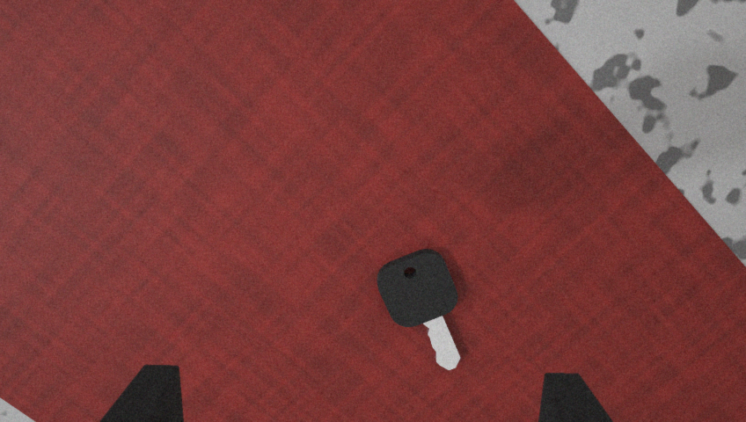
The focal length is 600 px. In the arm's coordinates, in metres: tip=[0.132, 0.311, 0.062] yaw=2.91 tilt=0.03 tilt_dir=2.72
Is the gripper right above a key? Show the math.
Key: pixel (422, 299)
Going straight down, the gripper lands at: (356, 246)
Gap right in the picture ≈ 0.021 m
Gap up in the picture ≈ -0.017 m
Picture right, in the arm's axes = (cos(yaw), sin(yaw)) = (cos(2.91), sin(2.91)) = (-0.973, 0.230)
Picture up, in the arm's axes = (-sin(yaw), cos(yaw)) = (-0.230, -0.973)
Move = gap right × picture right + gap up × picture up = 0.021 × (-0.973, 0.230) + (-0.017) × (-0.230, -0.973) = (-0.017, 0.021) m
Goal = tip + move = (0.132, 0.311) + (-0.017, 0.021) = (0.115, 0.332) m
Length of the move = √((-0.017)² + 0.021²) = 0.027 m
Lined up (within 0.02 m)? 0.027 ≥ 0.02, so no
